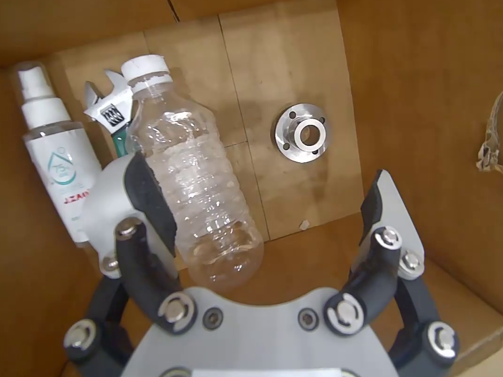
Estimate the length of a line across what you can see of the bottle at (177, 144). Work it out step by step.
Real span ≈ 18.9 cm
Opposite edges: (137, 57), (242, 283)
Span in pixels = √((242 - 137)² + (283 - 57)²) = 249 px
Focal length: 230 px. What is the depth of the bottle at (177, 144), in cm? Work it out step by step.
Depth = focal length × real span / span in pixels = 230 × 18.9 / 249 = 17.5 cm
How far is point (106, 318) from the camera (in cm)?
6.9
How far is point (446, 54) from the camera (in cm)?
12.2
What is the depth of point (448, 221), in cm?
15.1
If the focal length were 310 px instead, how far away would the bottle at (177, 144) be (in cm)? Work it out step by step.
Depth = focal length × real span / span in pixels = 310 × 18.9 / 249 = 23.5 cm
